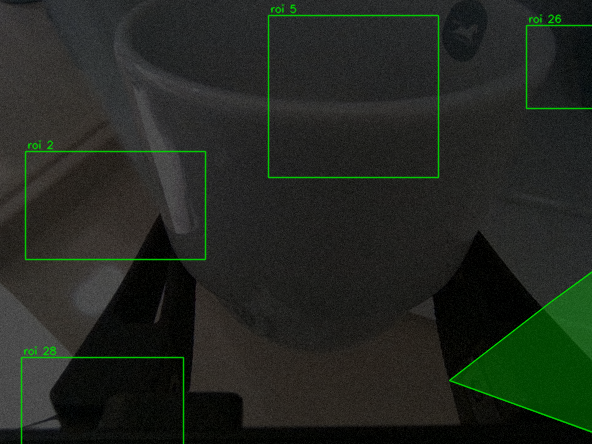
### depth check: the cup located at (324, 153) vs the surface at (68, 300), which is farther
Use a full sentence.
Seen from the camera, of the cup located at (324, 153) and the surface at (68, 300) the further one is the surface at (68, 300).

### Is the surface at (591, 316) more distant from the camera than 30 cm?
No.

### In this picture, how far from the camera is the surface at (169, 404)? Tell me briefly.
The depth of the surface at (169, 404) is 5.7 cm.

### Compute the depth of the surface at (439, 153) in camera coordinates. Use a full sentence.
The estimated depth of the surface at (439, 153) from the camera is 5.4 cm.

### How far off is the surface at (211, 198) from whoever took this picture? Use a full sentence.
In this image, the depth of the surface at (211, 198) is roughly 6.4 cm.

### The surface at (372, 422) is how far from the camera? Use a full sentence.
From the lens, the surface at (372, 422) is about 20.7 cm away.

